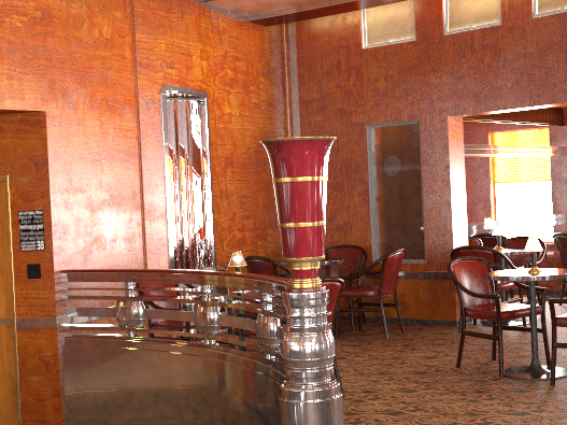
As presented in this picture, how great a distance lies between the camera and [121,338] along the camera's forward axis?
694cm

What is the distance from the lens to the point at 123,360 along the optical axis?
22.5 ft

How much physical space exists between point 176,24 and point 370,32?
2.34 m

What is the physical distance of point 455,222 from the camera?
9308mm

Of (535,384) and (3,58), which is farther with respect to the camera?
(3,58)

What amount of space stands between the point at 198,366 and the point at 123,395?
0.87 m

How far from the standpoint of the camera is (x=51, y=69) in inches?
282

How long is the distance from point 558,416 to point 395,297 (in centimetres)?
365

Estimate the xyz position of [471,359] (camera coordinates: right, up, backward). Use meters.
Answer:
(1.47, -1.15, -7.39)

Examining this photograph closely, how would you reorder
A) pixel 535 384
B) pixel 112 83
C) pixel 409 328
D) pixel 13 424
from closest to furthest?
pixel 535 384 → pixel 13 424 → pixel 112 83 → pixel 409 328

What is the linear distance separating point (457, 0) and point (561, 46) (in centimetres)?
129

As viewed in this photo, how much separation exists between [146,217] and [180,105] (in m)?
1.26

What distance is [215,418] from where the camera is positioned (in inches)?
243

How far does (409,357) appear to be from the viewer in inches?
301

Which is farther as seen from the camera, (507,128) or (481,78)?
(507,128)

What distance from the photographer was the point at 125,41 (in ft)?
26.2

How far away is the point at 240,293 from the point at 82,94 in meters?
2.36

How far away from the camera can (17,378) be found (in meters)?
7.21

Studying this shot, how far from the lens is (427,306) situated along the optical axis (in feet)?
31.2

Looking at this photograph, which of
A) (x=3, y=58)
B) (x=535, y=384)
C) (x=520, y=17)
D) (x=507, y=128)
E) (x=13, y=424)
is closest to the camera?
(x=535, y=384)

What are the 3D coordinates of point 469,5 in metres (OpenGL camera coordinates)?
(1.78, 1.98, -9.06)

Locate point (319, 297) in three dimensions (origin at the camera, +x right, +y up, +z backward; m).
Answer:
(0.18, -0.43, -4.78)

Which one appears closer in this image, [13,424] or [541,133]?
[13,424]
